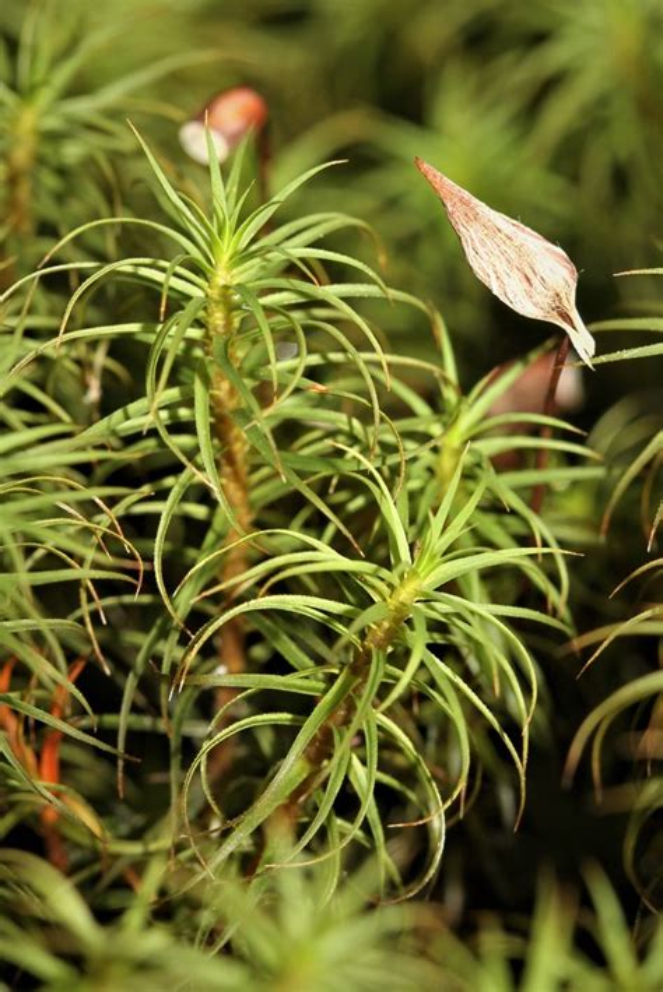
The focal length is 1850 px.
Work out how far the reddish moss stem at pixel (231, 489) is from the camera's viewpoint. Measure in m. A rough figure will do.
0.07 m
